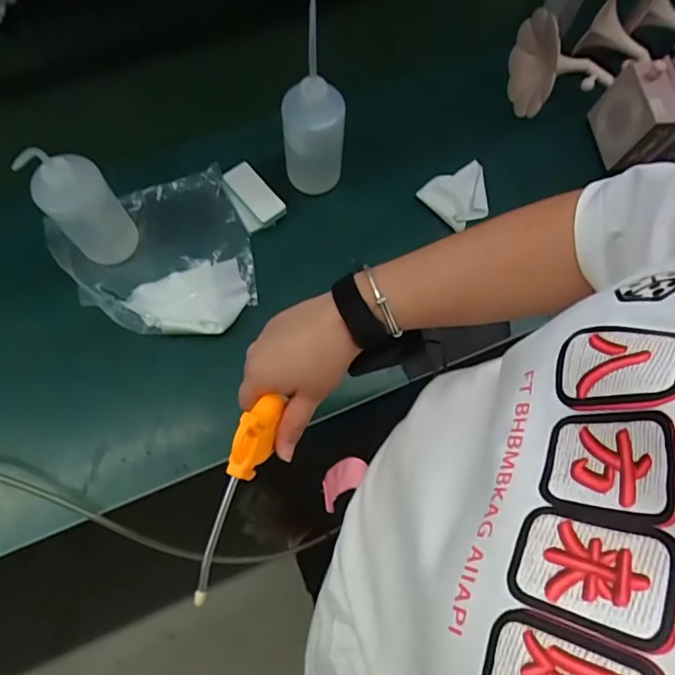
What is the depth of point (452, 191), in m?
0.728
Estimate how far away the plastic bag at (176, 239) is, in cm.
68.4
